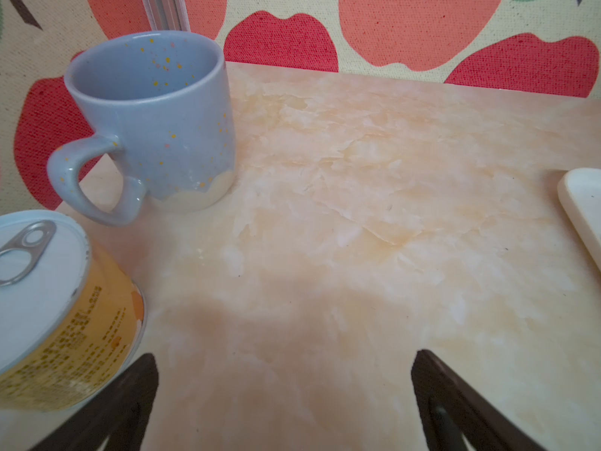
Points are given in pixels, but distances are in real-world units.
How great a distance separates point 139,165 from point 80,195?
36 mm

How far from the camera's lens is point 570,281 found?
18.9 centimetres

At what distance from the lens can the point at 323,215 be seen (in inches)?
8.16

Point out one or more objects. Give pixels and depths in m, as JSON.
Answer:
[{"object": "yellow can", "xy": [14, 304], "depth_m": 0.092}, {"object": "blue mug", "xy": [155, 117], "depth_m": 0.126}]

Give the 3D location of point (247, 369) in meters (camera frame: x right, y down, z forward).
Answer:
(-0.030, 0.075, 0.140)

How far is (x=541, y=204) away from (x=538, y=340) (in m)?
0.122

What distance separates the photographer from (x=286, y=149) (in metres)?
0.252

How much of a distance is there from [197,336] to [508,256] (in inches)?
8.76

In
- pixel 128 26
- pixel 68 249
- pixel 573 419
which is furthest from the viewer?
pixel 128 26

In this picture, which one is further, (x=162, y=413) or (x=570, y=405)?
(x=570, y=405)

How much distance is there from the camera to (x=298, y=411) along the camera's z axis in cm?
13.2

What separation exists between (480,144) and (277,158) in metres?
0.212

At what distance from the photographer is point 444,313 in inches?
6.65

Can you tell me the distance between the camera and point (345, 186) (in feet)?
0.747

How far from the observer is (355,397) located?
138 mm

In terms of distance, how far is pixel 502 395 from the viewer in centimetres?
14.6

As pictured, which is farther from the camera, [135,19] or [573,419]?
[135,19]

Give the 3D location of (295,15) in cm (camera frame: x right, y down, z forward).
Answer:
(-0.8, -27.0, 34.2)
